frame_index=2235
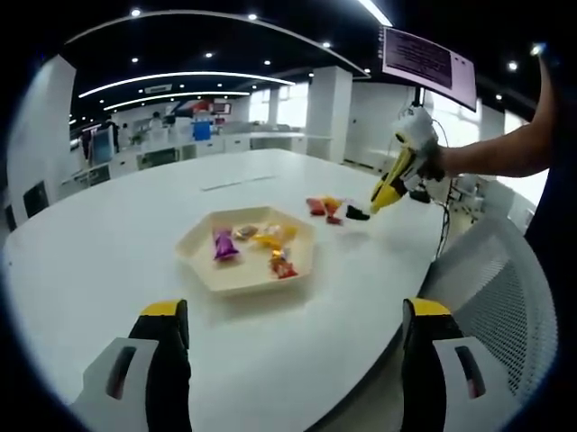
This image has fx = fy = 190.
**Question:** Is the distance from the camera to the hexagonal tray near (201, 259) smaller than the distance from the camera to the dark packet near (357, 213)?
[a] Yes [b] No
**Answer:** [a]

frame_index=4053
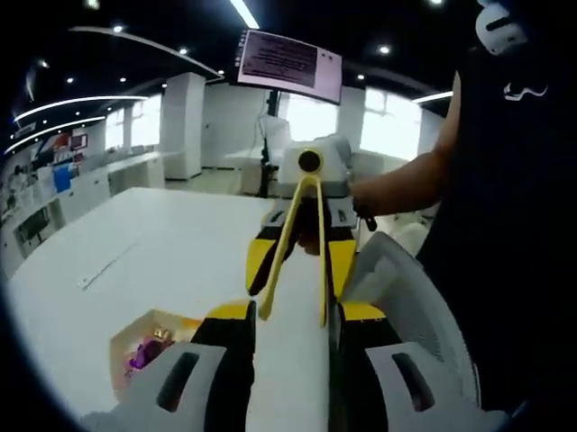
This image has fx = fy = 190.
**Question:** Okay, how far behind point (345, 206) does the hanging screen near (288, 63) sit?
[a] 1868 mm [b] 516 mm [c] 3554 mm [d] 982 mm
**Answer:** [b]

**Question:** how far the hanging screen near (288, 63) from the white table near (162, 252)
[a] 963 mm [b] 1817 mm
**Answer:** [a]

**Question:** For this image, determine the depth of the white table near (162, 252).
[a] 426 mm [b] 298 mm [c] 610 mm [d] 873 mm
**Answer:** [a]

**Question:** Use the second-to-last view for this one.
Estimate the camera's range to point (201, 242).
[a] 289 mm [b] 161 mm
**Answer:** [a]

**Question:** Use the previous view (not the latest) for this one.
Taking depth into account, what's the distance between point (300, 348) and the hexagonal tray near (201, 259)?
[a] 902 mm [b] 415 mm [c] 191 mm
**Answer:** [c]

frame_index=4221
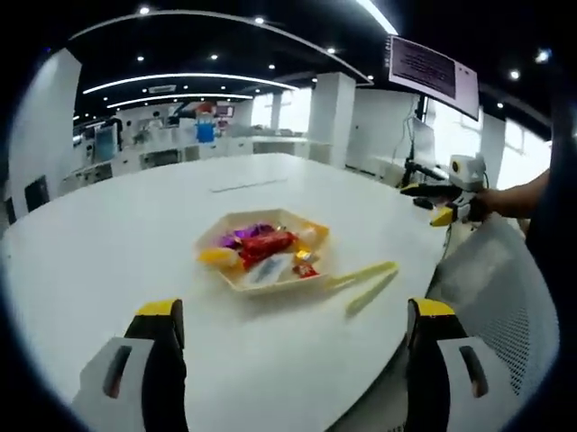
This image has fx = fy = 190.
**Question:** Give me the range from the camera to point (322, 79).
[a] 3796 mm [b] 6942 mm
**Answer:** [a]

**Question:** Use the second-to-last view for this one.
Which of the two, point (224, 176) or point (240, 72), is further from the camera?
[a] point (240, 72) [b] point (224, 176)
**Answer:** [b]

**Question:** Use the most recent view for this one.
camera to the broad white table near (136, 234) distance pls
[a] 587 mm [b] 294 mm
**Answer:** [b]

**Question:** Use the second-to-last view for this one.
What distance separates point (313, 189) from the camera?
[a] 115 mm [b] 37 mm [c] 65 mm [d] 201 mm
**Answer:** [d]

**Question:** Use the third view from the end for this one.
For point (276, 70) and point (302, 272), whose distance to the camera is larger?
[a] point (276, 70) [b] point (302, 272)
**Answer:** [a]

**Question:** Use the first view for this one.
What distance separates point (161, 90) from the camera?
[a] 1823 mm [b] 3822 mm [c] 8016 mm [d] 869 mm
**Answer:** [b]

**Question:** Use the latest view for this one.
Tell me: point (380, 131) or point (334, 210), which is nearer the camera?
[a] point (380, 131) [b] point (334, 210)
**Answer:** [b]

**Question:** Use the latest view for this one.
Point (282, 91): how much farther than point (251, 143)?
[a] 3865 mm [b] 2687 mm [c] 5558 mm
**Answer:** [b]

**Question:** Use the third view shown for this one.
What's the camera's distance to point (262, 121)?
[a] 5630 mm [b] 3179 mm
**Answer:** [a]

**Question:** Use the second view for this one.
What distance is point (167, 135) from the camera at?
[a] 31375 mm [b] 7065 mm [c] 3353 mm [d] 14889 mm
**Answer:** [c]

